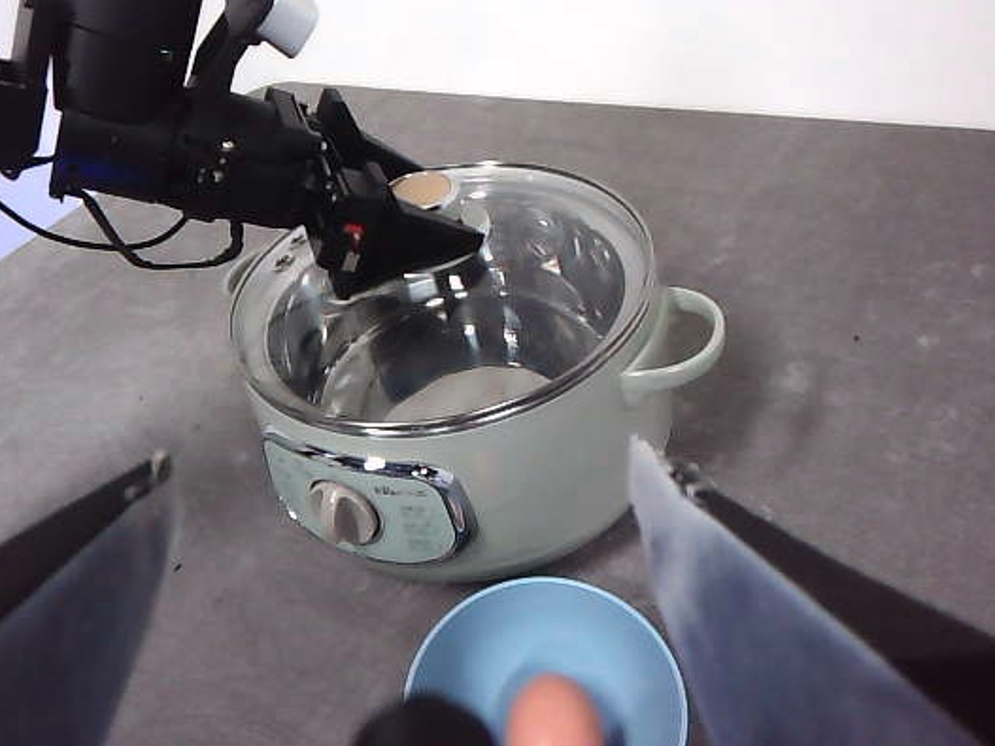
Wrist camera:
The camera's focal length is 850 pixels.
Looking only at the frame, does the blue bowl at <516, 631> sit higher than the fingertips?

No.

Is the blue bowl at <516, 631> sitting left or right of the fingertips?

Right, as far as I can tell.

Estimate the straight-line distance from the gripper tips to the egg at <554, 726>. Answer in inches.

Roughly 11.2 in.

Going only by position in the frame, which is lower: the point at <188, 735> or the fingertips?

In the frame, the point at <188, 735> appears lower than the fingertips.

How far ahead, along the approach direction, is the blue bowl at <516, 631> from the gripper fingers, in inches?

Looks like 8.4 in.

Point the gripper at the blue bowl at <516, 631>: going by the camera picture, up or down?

Move the hand down.

